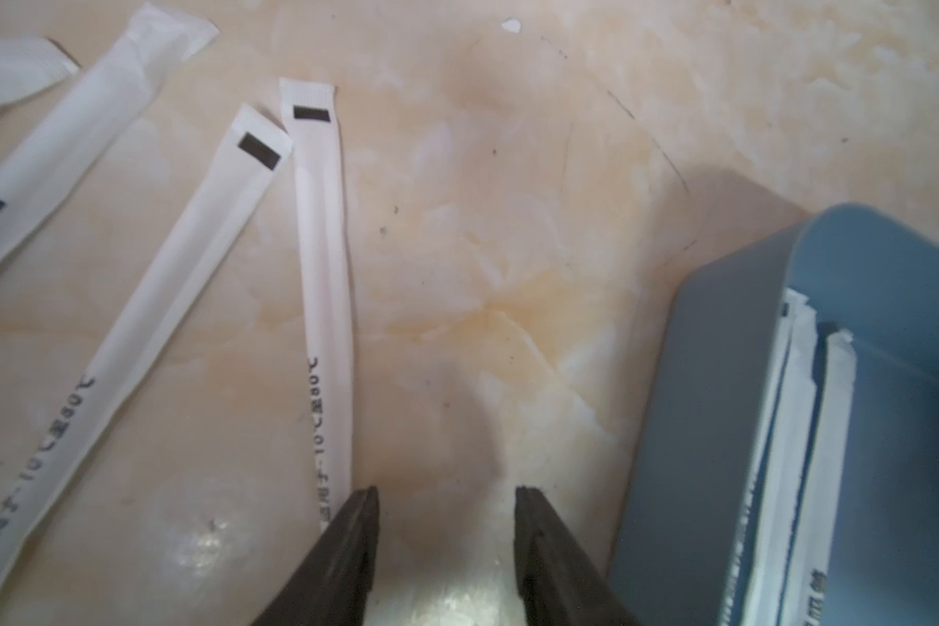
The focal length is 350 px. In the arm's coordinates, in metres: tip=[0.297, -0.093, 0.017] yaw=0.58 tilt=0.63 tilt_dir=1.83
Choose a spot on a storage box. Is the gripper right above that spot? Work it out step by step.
Storage box: pixel (695, 407)
Going straight down, the gripper lands at: (436, 497)
Offset right in the image ≈ 0.070 m
Offset up in the image ≈ 0.025 m
Image right, in the arm's axes = (cos(yaw), sin(yaw)) = (cos(0.58), sin(0.58)) = (0.836, 0.548)
Image up, in the arm's axes = (-sin(yaw), cos(yaw)) = (-0.548, 0.836)
Move = offset right × image right + offset up × image up = 0.070 × (0.836, 0.548) + 0.025 × (-0.548, 0.836) = (0.045, 0.059) m
Goal = tip + move = (0.297, -0.093) + (0.045, 0.059) = (0.342, -0.034) m
Length of the move = √(0.045² + 0.059²) = 0.074 m
Lined up (within 0.02 m)? 0.074 ≥ 0.02, so no
